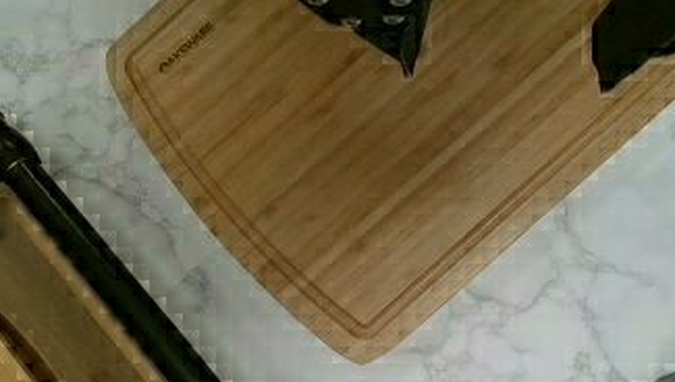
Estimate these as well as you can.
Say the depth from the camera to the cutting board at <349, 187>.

Approximately 44 cm.

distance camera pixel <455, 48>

Approximately 44 cm.

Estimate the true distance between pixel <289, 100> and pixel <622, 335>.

Approximately 28 cm.

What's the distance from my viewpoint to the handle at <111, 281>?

Approximately 38 cm.

